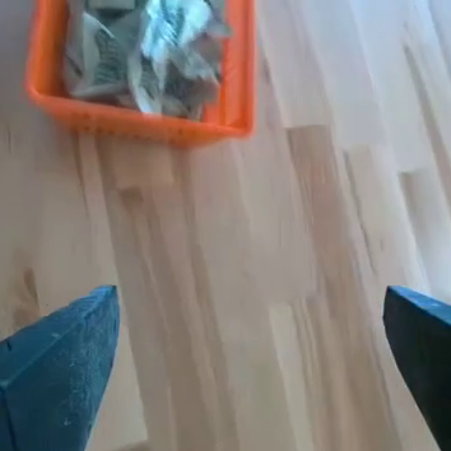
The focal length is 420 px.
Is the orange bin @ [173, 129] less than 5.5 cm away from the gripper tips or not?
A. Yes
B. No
B.
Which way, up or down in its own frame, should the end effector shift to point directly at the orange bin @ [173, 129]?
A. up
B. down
A.
